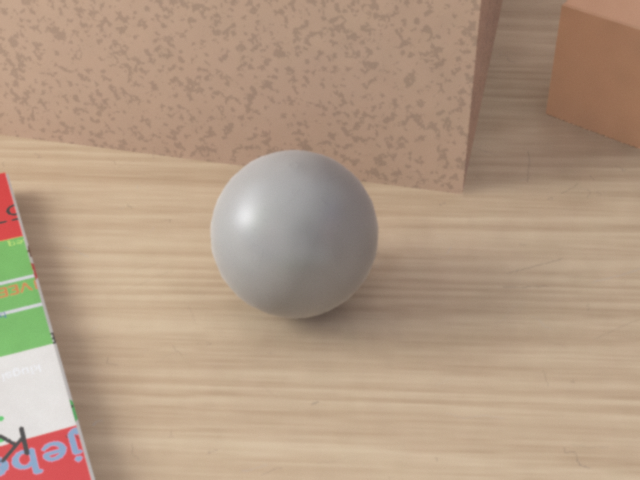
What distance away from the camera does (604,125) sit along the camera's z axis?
468 millimetres

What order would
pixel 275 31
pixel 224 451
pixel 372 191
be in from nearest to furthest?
pixel 224 451
pixel 275 31
pixel 372 191

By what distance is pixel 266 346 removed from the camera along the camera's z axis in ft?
1.23

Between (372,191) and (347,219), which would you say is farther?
(372,191)

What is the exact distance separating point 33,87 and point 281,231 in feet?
0.53

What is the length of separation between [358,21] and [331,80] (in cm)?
2.8

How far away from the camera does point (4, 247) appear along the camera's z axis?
1.310 feet

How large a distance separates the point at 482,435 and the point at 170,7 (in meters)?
0.20

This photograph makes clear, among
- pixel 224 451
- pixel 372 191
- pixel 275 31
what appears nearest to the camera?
pixel 224 451

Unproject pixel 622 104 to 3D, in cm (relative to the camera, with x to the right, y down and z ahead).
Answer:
(12.5, -5.6, 45.7)

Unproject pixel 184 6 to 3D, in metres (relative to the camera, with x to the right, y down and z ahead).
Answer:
(-0.051, -0.087, 0.414)

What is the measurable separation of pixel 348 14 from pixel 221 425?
0.510 feet

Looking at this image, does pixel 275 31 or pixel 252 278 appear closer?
pixel 252 278

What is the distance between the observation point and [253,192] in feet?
1.16

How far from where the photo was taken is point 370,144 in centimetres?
43.5

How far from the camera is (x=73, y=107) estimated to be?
1.496 ft

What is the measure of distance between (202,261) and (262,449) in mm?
93

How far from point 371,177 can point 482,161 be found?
0.05m

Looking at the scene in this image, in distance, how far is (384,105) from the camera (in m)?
0.42

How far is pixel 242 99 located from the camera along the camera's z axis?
1.427 ft

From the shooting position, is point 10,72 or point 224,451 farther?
point 10,72

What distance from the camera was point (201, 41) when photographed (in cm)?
42.2

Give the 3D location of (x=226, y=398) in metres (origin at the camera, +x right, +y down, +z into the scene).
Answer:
(-0.030, 0.051, 0.356)
